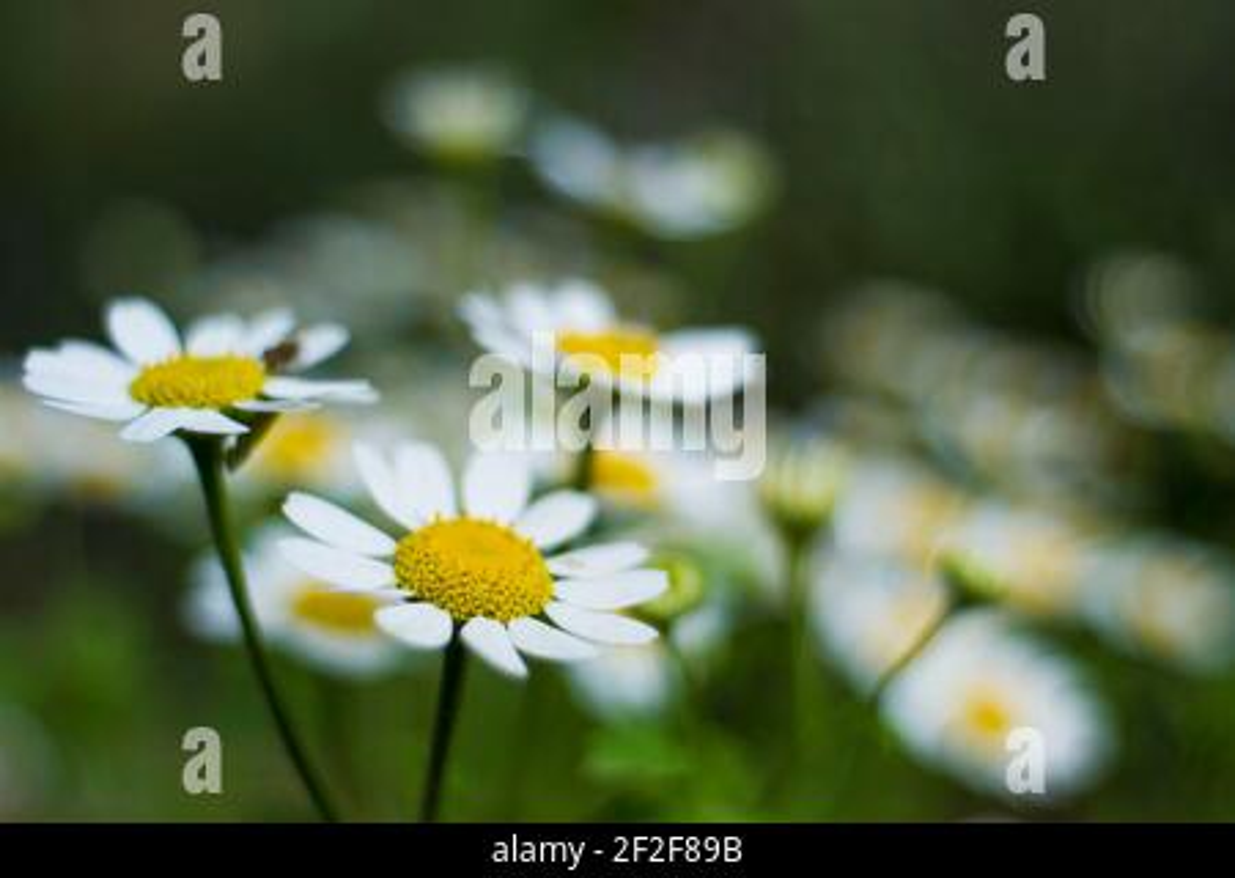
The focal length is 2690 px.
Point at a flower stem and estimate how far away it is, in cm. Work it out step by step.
Pixel: (245, 615)
Edges: (196, 440), (322, 819)
Size in pixels = sqrt((322 - 196)^2 + (819 - 440)^2) = 399 px
Real size: about 2.3 cm
Distance = focal length * real size / size in pixels = 2690 * 2.3 / 399 = 15.5 cm
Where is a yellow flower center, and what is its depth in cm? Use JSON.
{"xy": [473, 569], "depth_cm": 15.0}
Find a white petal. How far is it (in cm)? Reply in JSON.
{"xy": [338, 566], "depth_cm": 14.8}
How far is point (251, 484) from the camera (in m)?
0.218
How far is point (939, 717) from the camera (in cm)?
21.0
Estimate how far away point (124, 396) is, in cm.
15.9
